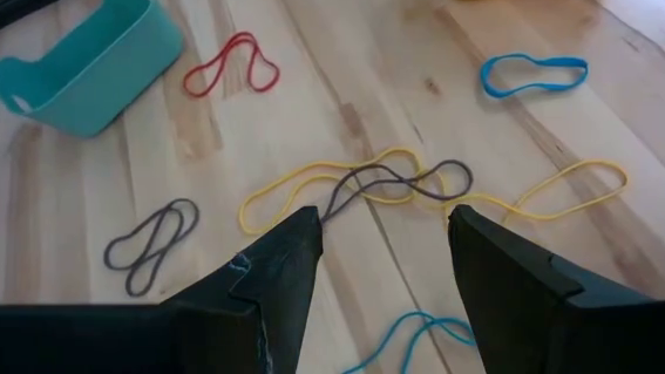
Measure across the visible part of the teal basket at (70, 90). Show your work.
Physical size ≈ 14.2 cm
Opposite edges: (26, 116), (158, 2)
Size in pixels = sqrt((158 - 26)^2 + (116 - 2)^2) = 174 px
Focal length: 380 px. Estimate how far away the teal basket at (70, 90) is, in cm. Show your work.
Depth = focal length * physical size / size in pixels = 380 * 14.2 / 174 = 31.0 cm
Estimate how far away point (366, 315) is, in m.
0.236
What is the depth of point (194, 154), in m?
0.322
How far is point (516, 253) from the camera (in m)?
0.076
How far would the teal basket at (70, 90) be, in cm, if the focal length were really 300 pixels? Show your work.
Depth = focal length * physical size / size in pixels = 300 * 14.2 / 174 = 24.5 cm
